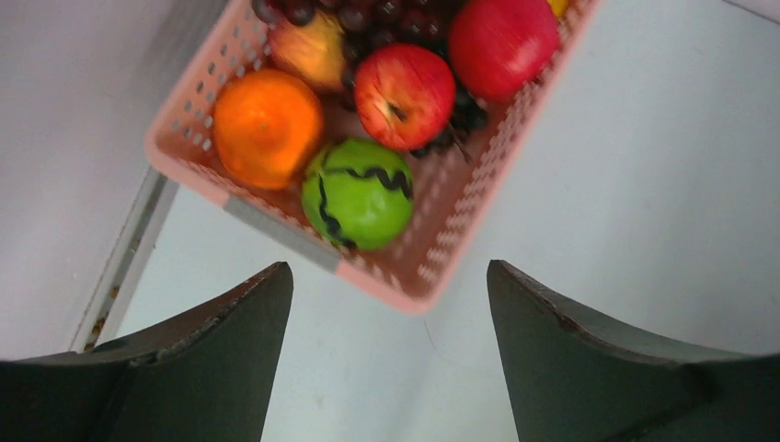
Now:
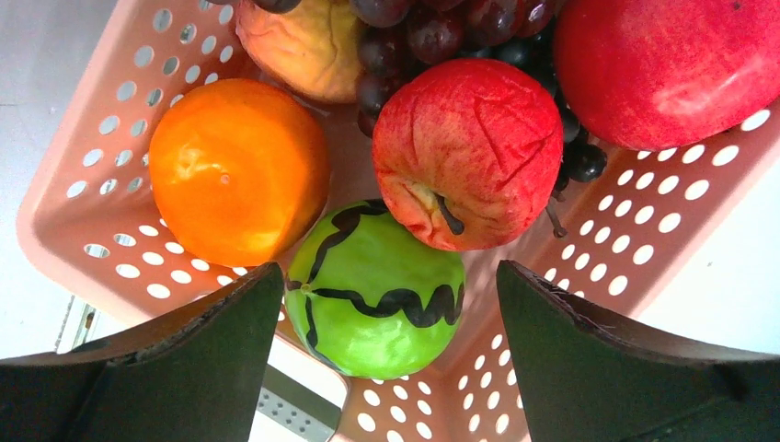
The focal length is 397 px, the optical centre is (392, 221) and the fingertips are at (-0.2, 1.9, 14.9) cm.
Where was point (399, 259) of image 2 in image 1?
[373, 153]
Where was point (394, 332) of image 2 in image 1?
[374, 193]
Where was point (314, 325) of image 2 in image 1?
[324, 194]
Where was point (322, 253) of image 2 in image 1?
[327, 154]
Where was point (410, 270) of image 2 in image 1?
[380, 157]
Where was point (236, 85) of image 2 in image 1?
[272, 71]
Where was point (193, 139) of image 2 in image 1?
[247, 98]
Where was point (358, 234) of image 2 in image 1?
[348, 143]
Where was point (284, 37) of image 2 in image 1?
[302, 43]
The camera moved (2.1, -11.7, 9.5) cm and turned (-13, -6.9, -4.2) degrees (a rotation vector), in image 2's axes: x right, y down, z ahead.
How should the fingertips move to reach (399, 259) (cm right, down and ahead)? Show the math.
In image 1: (373, 153)
Lens distortion: small
Without the rotation = (373, 153) rotated by (13, 6.9, 4.2) degrees = (430, 55)
Shift in y = 55 - 259 = -204 px
Pixels from centre = 55 - 221 = -166 px
Depth = (focal length * move down - pixels from centre * move ahead) / shift = (397 * (-11.7) - (-166) * 9.5) / (-204) = (-4644.9 - (-1577)) / (-204) = -3067.9 / (-204) = 15.0 cm
Right of the camera = (x - centre x) * depth / focal length = (399 - 392) * 15.0 / 397 = 0.3 cm
Down from the camera = (y - centre y) * depth / focal length = (259 - 221) * 15.0 / 397 = 1.4 cm
Offset = (right, down, depth) - fingertips = (0.3, 1.4, 15.0) - (-0.2, 1.9, 14.9) = (0.5, -0.5, 0.1) cm
Is that point where the fingertips would close? yes
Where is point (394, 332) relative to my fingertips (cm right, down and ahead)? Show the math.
In image 1: (374, 193)
Lens distortion: small
Without the rotation = (374, 193) rotated by (13, 6.9, 4.2) degrees = (428, 100)
Shift in y = 100 - 332 = -232 px
Pixels from centre = 100 - 221 = -121 px
Depth = (focal length * move down - pixels from centre * move ahead) / shift = (397 * (-11.7) - (-121) * 9.5) / (-232) = (-4644.9 - (-1149.5)) / (-232) = -3495.4 / (-232) = 15.1 cm
Right of the camera = (x - centre x) * depth / focal length = (394 - 392) * 15.1 / 397 = 0.1 cm
Down from the camera = (y - centre y) * depth / focal length = (332 - 221) * 15.1 / 397 = 4.2 cm
Offset = (right, down, depth) - fingertips = (0.1, 4.2, 15.1) - (-0.2, 1.9, 14.9) = (0.3, 2.3, 0.2) cm
Is that point where the fingertips would close? maybe
